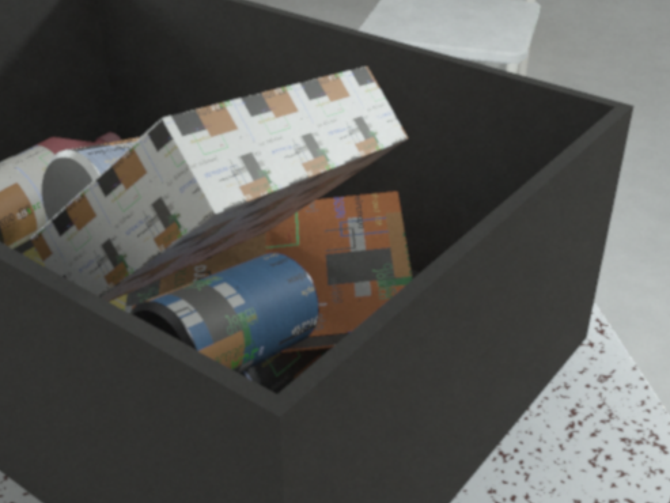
camera range to the box @ (216, 181) (cm)	49
the spot at pixel (239, 84) depth from viewpoint (cm)	89
depth reading for the spot at pixel (491, 165) (cm)	75
